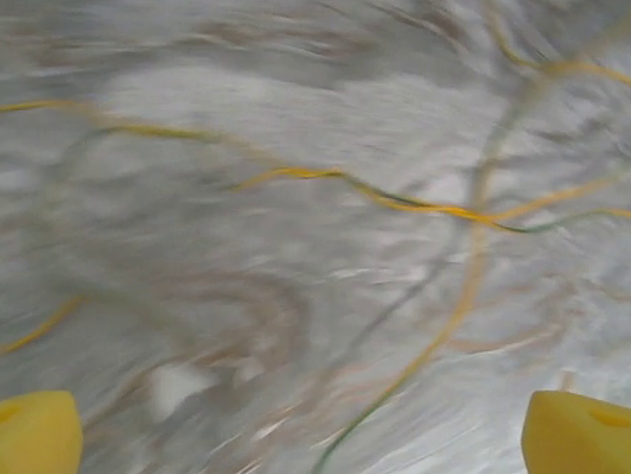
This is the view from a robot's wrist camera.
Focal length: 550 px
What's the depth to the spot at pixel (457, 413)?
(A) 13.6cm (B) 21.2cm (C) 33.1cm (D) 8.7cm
B
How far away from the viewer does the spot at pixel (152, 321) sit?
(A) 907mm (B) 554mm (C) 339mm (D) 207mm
D
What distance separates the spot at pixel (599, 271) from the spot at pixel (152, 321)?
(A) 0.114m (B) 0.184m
B
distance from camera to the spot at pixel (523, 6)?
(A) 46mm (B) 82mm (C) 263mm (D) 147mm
C
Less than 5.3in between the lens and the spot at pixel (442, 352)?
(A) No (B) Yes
A
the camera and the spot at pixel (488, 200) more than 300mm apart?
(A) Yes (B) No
B
